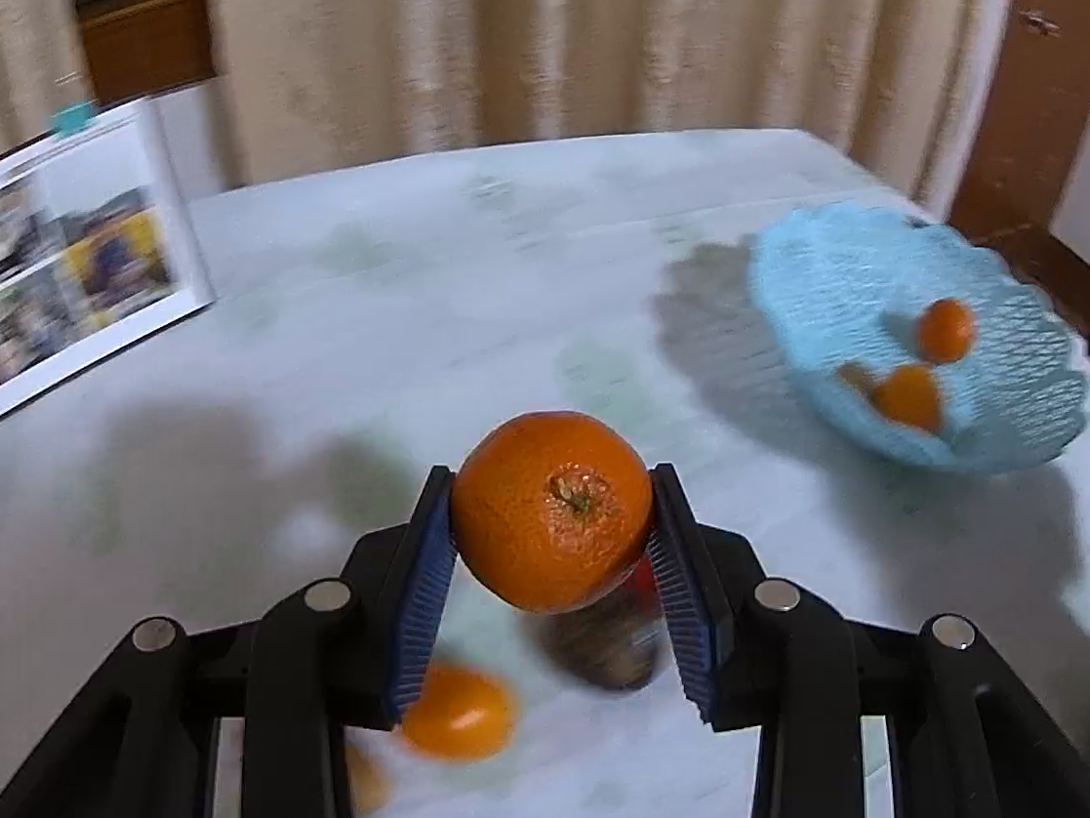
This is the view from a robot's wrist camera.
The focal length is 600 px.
true width of the orange: 3.7 centimeters
range to the orange: 9.6 centimeters
